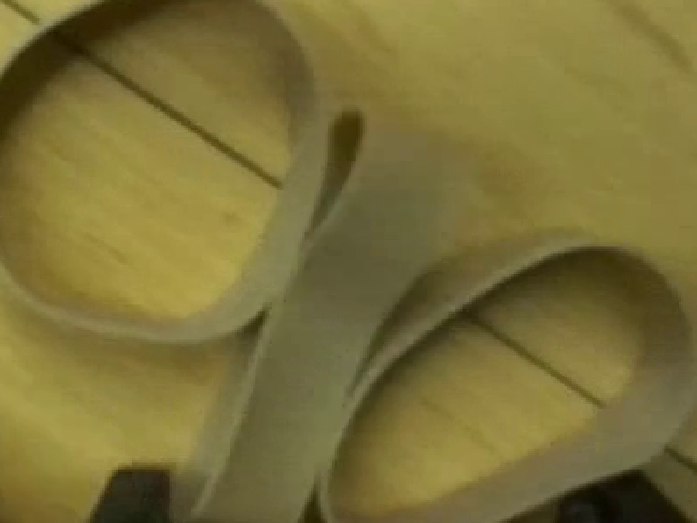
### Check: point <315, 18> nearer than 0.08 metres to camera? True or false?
False.

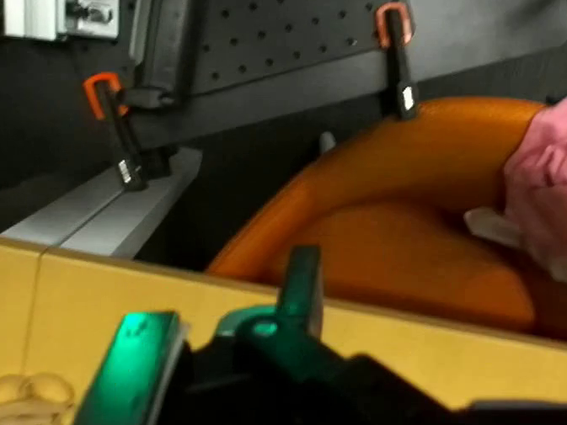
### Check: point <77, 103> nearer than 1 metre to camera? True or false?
True.

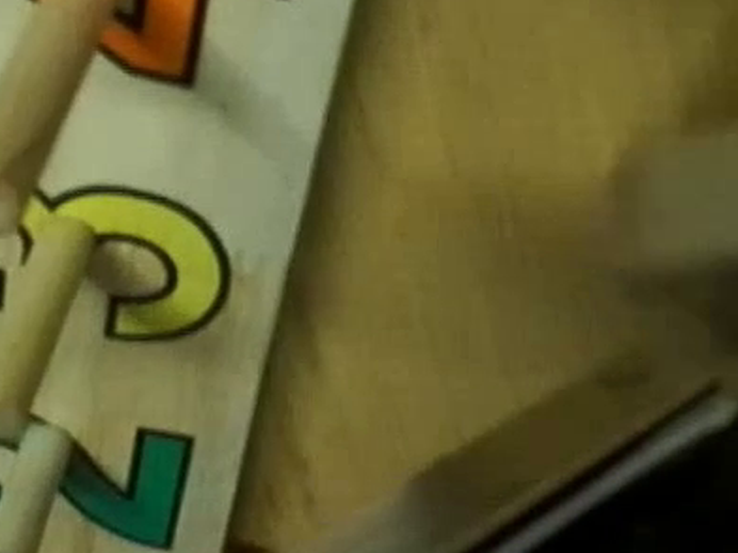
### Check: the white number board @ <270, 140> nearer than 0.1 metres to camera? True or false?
False.

